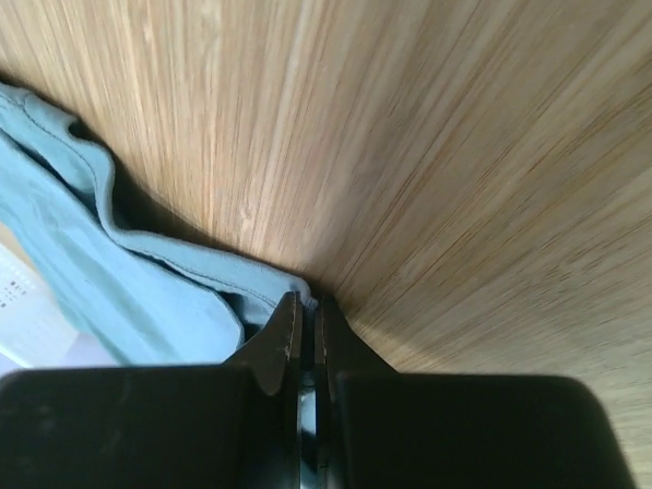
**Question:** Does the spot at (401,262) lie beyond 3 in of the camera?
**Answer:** yes

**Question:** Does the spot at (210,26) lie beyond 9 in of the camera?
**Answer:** no

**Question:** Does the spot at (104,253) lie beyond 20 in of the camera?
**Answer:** no

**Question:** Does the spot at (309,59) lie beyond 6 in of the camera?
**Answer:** no

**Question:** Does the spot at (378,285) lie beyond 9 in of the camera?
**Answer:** no

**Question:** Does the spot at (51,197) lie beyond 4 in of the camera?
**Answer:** yes

